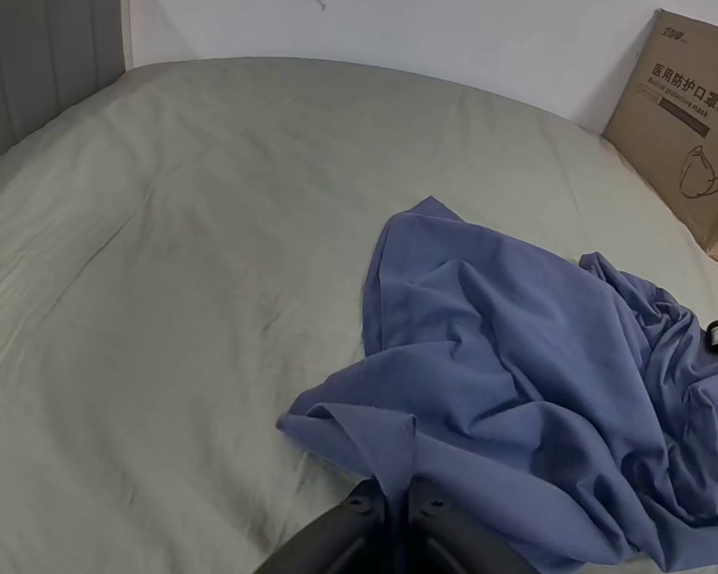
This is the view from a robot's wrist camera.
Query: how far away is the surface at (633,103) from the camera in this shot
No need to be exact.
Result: Roughly 74 cm
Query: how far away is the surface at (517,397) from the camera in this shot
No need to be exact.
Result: Roughly 20 cm
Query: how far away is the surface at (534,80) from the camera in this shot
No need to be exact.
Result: Roughly 84 cm
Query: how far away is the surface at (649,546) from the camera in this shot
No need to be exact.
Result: Roughly 12 cm
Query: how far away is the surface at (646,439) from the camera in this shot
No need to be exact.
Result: Roughly 16 cm
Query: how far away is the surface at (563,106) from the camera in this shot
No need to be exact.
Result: Roughly 88 cm
